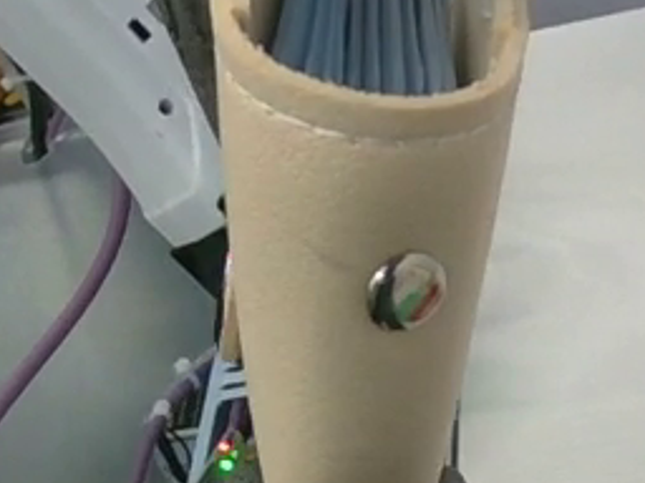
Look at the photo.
Relative to the camera, the point at column 555, row 406 sits at a depth of 472 mm.
The point at column 356, row 154 lies at roughly 77 mm from the camera.
The point at column 626, row 408 sits 459 mm from the camera.
Of the point at column 598, row 225 and the point at column 182, row 215, the more remote from the camera is the point at column 598, row 225.
